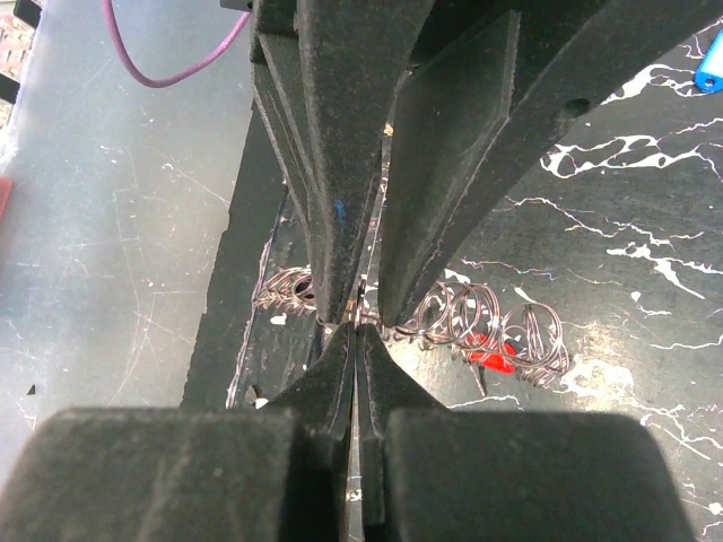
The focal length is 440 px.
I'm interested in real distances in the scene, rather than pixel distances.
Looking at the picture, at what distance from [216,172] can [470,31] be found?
0.39m

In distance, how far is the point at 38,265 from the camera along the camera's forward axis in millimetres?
512

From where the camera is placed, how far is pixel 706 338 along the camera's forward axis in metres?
0.28

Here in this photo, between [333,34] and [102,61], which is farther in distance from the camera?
[102,61]

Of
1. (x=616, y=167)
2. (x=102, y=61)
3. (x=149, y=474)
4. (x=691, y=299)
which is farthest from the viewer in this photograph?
(x=102, y=61)

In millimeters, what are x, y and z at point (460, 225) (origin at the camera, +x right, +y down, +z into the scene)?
(24, -12, 108)

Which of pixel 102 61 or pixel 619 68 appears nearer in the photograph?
pixel 619 68

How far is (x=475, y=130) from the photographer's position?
0.09 m

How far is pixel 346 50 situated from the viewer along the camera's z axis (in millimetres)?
68

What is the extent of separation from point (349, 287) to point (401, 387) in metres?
0.04

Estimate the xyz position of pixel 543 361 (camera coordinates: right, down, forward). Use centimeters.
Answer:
(13.0, 6.2, 31.5)

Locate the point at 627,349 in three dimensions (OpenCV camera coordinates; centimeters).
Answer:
(18.0, 5.0, 29.8)

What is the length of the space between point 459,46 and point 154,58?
51.7cm

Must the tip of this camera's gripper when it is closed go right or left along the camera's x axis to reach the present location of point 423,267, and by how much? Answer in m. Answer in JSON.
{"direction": "right", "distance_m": 0.018}

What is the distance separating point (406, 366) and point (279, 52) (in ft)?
0.91

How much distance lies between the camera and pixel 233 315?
1.339 feet

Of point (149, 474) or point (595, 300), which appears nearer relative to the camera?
point (149, 474)

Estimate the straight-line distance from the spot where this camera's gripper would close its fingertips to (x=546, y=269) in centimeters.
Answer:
22.3

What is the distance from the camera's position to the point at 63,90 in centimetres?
54.7

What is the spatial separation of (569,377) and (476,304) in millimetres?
82

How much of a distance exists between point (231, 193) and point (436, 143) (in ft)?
1.18

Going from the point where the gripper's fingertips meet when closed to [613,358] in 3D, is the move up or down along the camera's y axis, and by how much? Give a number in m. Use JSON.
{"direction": "down", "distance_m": 0.037}

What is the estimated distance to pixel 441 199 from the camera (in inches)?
4.14

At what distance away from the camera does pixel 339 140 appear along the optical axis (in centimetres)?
8.3

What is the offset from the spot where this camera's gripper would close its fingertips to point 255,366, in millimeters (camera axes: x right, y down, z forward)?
(-93, 61, 246)

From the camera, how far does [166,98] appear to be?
1.583ft

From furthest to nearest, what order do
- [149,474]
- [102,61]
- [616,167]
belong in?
[102,61], [616,167], [149,474]
